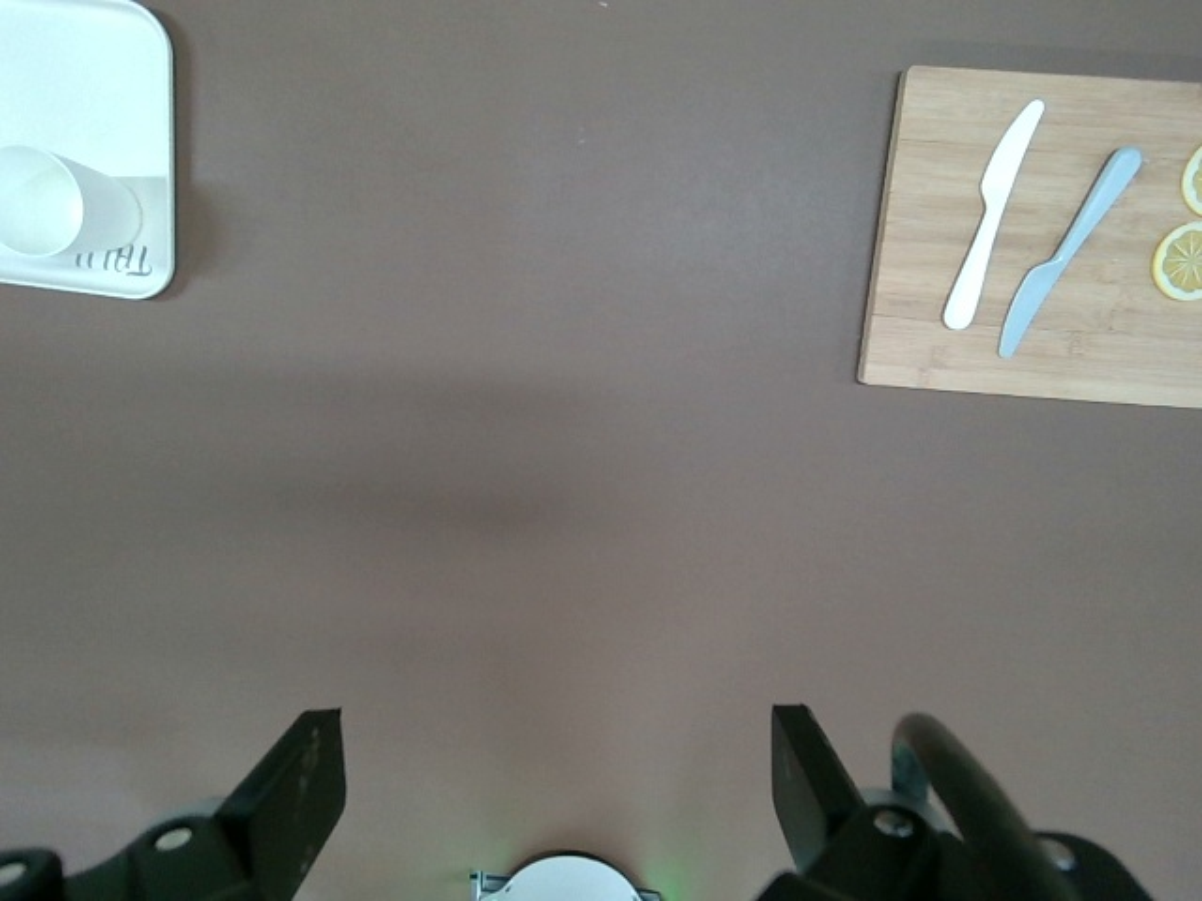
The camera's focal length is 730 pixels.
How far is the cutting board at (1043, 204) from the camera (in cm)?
54.5
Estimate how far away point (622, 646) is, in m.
0.653
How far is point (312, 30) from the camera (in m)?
0.546
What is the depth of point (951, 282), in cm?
56.6
